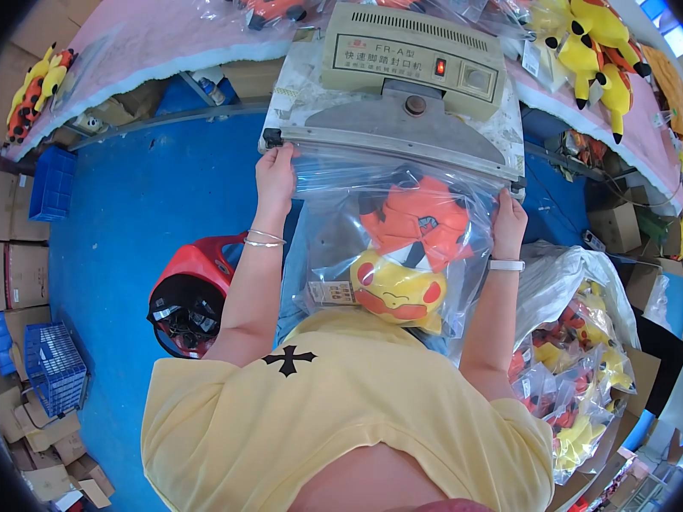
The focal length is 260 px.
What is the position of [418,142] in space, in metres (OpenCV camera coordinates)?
(0.110, -0.164, 0.344)

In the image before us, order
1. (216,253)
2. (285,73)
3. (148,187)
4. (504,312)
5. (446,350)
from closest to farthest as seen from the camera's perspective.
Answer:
(504,312), (285,73), (446,350), (216,253), (148,187)

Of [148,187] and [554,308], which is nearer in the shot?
[554,308]

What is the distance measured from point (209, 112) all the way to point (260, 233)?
3.574ft

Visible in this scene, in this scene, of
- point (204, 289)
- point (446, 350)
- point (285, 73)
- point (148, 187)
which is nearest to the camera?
point (285, 73)

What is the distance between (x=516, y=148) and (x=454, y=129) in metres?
0.171

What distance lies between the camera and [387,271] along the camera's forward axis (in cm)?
39.5

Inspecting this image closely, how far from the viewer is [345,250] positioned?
38.3cm

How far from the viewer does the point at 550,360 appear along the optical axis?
670mm

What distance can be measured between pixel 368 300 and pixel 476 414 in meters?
0.269

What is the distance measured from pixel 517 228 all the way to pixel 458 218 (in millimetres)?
109

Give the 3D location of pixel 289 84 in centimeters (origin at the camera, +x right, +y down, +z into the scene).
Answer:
(-9.6, -31.2, 39.7)

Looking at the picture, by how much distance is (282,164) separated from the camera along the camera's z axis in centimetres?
35.6

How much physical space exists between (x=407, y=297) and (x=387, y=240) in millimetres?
95

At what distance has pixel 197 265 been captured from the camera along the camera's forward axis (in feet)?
2.074

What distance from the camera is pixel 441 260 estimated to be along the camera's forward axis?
372 mm

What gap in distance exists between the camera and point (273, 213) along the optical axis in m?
0.361

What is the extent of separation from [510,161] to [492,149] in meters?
0.093

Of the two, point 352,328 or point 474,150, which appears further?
point 352,328

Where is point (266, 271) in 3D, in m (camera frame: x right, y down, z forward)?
(-0.107, 0.022, 0.368)

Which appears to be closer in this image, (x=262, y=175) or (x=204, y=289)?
(x=262, y=175)

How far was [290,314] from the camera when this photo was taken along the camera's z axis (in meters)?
0.523

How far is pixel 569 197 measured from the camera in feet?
3.358
